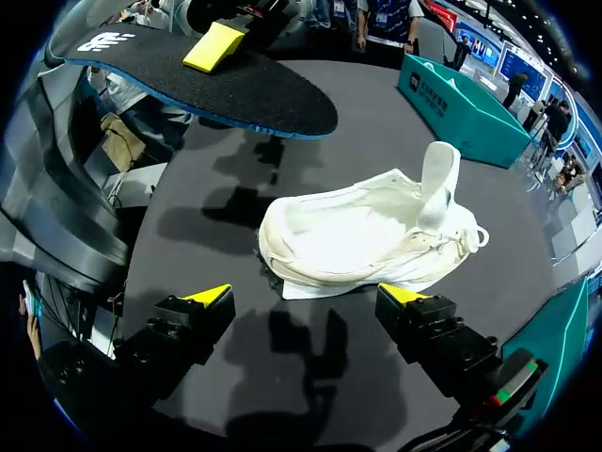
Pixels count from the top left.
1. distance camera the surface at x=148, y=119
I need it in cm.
82.4 cm
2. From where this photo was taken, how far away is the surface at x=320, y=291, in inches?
8.0 in
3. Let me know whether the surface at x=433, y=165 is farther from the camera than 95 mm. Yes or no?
Yes
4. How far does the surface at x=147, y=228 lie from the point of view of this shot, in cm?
26.4 cm
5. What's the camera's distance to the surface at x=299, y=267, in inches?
5.8 in
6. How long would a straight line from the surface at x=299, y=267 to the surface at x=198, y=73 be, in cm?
15.3 cm
